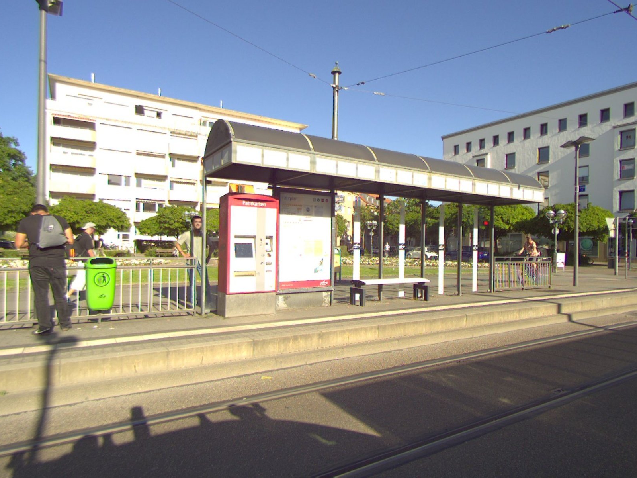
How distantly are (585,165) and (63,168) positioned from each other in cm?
5792

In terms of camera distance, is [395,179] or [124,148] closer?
[395,179]

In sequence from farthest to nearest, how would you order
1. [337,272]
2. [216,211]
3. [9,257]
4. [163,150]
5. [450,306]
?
[163,150] > [337,272] > [450,306] > [216,211] > [9,257]

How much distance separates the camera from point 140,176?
46364 mm

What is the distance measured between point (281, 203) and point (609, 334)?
20.0 ft

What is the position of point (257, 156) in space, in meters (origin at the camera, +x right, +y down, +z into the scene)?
(-0.87, -1.12, 5.53)

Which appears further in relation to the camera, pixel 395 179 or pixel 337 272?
pixel 337 272

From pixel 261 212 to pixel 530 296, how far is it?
6.45 metres

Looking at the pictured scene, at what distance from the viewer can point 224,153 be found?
553 centimetres

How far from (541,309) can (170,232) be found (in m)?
37.2

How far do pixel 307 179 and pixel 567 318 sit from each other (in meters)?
6.02

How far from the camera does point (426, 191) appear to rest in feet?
30.9

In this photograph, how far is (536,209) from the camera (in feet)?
134

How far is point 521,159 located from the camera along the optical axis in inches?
2019

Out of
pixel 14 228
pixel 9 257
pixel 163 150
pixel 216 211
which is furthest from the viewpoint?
pixel 163 150

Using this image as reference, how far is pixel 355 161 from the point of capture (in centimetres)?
650

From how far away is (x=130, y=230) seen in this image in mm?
45579

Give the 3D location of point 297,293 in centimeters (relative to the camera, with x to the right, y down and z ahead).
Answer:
(-40, 100, 743)

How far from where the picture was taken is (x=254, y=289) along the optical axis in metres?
6.43

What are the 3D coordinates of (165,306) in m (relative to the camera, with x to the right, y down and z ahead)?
(-2.84, 1.21, 7.16)

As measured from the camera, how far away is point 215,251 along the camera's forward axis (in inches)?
247

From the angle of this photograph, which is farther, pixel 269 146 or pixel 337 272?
pixel 337 272

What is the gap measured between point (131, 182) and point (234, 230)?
45.0 metres
